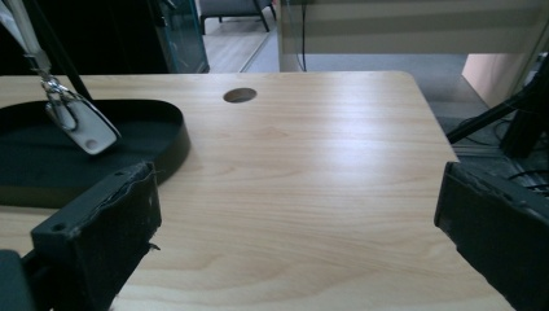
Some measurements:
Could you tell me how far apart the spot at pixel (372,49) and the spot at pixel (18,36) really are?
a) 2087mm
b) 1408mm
b
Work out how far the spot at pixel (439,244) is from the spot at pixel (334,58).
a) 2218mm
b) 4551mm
a
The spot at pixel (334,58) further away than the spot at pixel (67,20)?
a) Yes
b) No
a
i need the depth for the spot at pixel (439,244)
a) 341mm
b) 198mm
b
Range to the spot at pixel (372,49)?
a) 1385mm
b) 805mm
a
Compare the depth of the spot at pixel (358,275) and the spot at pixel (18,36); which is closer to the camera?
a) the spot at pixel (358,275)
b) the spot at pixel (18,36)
a
